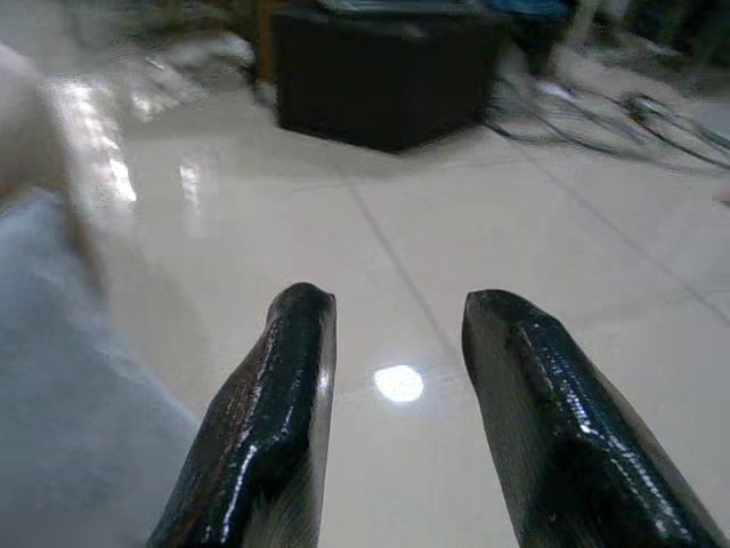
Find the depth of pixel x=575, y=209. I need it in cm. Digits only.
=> 101.5
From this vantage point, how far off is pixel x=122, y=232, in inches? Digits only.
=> 34.7
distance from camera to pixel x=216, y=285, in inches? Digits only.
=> 31.7
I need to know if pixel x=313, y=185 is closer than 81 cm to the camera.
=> No
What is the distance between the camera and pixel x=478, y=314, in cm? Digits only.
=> 9.5
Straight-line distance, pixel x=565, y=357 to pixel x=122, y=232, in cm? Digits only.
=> 95.7
